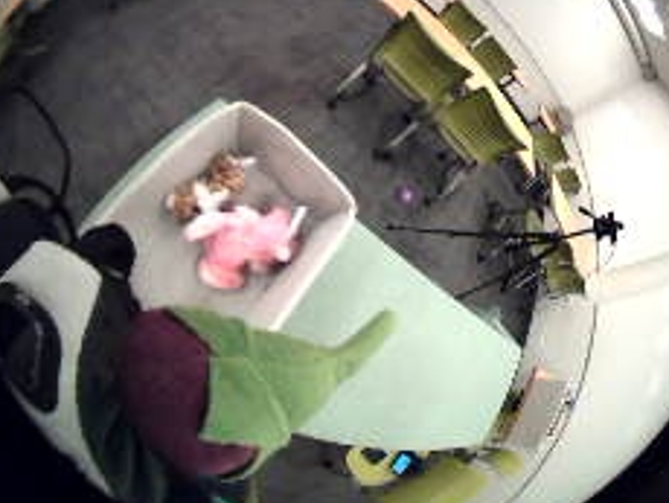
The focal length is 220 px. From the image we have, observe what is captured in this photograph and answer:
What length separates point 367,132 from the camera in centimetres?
140.0

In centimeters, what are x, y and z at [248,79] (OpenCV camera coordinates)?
(-57.3, -106.2, 106.7)

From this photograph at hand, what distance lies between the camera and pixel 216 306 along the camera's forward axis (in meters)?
0.329

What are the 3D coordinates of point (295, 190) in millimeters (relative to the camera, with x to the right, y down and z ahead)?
(-69, -103, 365)

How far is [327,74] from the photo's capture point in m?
1.302

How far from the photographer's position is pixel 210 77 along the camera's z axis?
96.4cm

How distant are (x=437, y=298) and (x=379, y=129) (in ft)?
4.485

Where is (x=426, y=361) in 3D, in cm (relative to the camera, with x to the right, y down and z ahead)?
(22.8, 29.5, 52.1)

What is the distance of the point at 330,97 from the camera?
1.291 meters

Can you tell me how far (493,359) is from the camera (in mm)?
643

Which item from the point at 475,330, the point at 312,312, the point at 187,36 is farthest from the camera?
the point at 187,36

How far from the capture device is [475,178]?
1.852 metres

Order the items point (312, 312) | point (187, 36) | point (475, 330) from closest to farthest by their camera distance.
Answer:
point (312, 312) → point (475, 330) → point (187, 36)

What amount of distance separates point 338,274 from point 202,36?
1.896 m

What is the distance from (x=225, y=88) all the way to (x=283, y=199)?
1209 mm

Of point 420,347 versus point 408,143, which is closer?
point 420,347

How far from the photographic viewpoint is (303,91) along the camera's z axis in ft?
3.994

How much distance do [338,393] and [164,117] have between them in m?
1.433

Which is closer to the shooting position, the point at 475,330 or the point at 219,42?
the point at 475,330

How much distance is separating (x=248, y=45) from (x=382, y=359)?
77.05 inches

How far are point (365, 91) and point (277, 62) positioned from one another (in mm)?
725

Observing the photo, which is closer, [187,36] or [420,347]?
[420,347]

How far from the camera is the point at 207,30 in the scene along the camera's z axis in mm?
937
